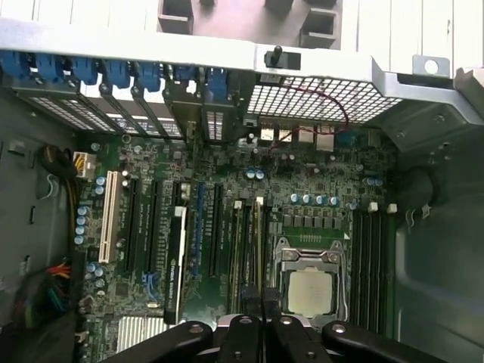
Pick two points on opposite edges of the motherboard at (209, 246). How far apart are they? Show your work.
Real size: about 27.3 cm
Endpoints: (76, 249), (352, 243)
Size in the image = sqrt((352 - 76)^2 + (249 - 243)^2) = 276 px
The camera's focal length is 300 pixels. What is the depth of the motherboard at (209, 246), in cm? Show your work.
Depth = focal length * real size / size in the image = 300 * 27.3 / 276 = 29.7 cm
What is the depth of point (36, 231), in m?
0.239
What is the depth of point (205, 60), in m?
0.156
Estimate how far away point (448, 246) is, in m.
0.240
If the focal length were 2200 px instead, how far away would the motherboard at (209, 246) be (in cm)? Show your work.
Depth = focal length * real size / size in the image = 2200 * 27.3 / 276 = 217.6 cm
